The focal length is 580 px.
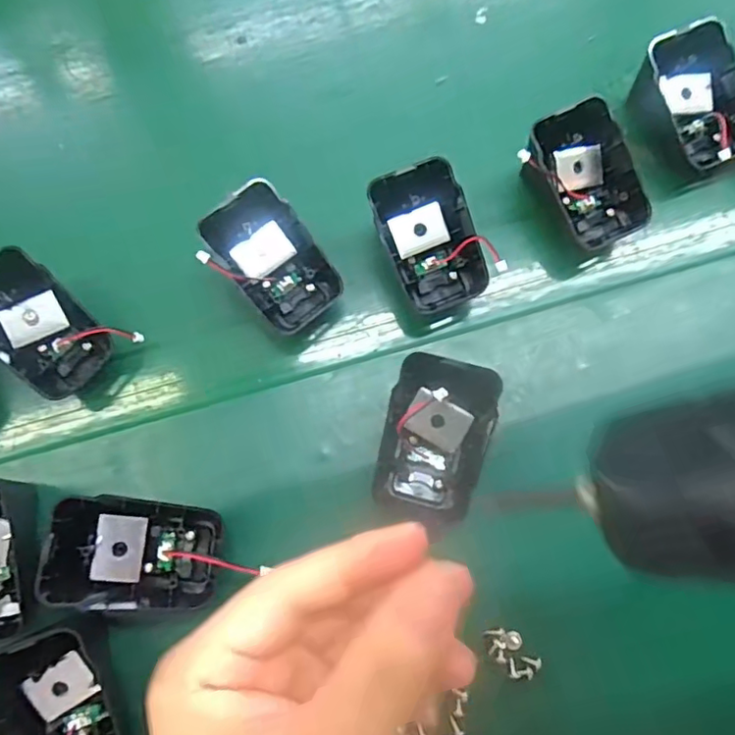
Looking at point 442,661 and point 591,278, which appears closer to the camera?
point 442,661

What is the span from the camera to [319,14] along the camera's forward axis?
1.167 ft

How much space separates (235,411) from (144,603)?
0.095 metres

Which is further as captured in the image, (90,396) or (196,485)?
(90,396)

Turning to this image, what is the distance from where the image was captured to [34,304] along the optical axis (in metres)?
0.286

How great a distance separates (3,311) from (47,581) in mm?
133

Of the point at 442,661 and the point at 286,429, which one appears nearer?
the point at 442,661

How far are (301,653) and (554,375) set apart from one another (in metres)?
0.181

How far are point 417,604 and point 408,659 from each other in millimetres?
13

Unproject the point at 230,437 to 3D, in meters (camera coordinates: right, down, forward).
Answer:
(-0.067, 0.034, 0.284)

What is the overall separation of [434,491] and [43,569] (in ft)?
0.545

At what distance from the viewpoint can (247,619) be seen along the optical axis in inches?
6.50

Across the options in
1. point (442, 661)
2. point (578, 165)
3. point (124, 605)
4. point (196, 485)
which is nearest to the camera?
point (442, 661)

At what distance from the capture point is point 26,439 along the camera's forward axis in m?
0.291

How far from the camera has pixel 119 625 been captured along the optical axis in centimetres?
26.3

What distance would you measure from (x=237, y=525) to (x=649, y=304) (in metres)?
0.229

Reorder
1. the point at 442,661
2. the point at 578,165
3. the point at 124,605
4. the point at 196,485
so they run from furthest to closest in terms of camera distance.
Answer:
the point at 578,165 → the point at 196,485 → the point at 124,605 → the point at 442,661

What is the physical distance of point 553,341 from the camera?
295mm

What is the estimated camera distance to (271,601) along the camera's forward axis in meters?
0.166

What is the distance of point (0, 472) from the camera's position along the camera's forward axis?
10.85 inches

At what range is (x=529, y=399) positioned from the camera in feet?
0.939

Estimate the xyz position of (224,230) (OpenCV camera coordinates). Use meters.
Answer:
(-0.069, -0.066, 0.279)

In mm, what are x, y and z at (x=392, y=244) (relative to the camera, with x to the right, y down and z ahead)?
(12, -61, 293)
